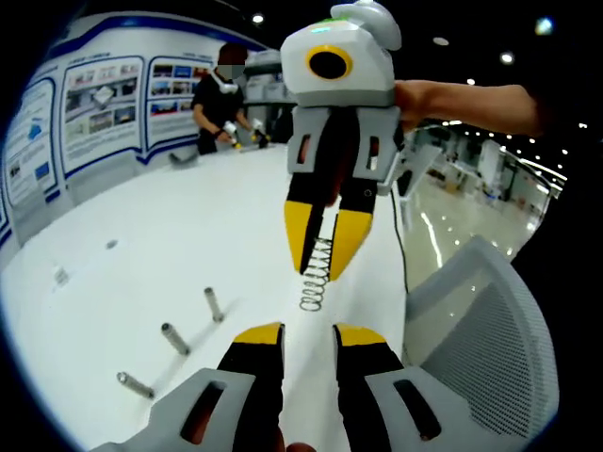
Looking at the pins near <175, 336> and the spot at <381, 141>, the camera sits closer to the spot at <381, 141>.
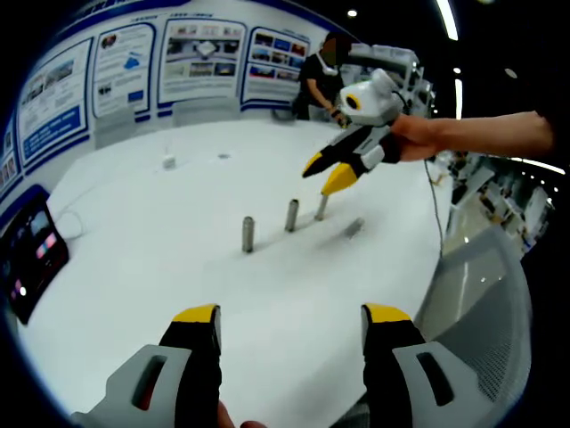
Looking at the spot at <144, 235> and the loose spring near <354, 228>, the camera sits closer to the spot at <144, 235>.
